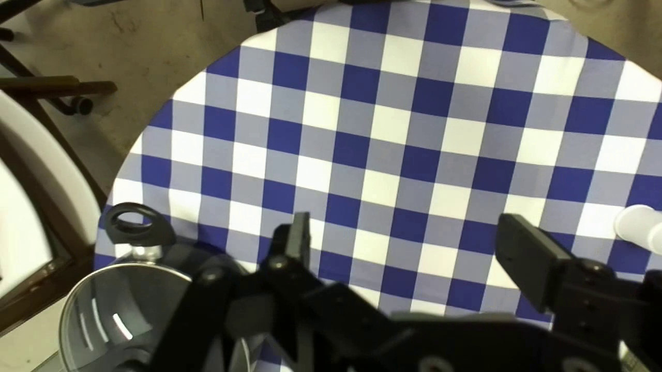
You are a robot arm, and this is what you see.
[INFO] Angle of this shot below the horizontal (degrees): 73
